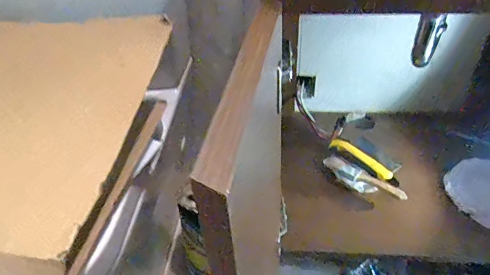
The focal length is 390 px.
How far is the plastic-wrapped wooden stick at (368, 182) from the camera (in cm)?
77.5
